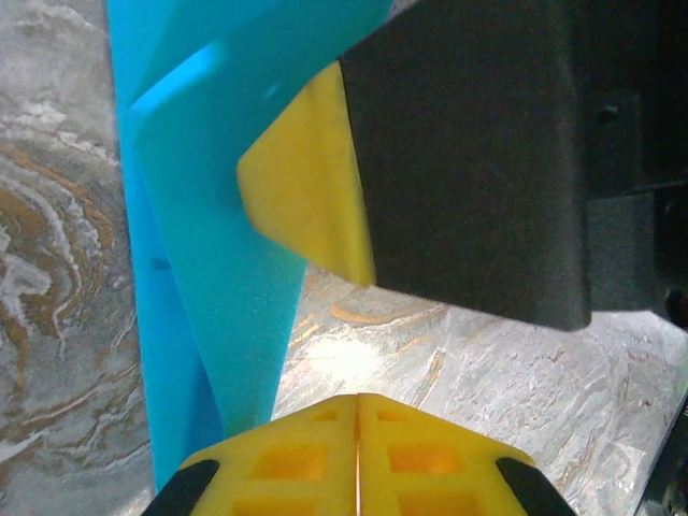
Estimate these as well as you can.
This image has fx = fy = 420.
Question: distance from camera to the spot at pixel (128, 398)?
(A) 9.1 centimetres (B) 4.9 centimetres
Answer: (A) 9.1 centimetres

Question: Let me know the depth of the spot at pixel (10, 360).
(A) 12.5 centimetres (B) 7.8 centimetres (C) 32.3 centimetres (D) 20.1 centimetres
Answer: (B) 7.8 centimetres

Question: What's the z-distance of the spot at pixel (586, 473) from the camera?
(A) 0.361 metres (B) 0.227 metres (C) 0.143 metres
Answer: (B) 0.227 metres

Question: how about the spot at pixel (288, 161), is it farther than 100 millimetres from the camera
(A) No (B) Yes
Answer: (A) No

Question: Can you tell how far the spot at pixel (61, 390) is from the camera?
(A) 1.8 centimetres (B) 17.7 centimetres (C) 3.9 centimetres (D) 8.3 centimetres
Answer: (D) 8.3 centimetres

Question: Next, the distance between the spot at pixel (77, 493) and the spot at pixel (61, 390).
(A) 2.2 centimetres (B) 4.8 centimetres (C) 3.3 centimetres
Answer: (A) 2.2 centimetres

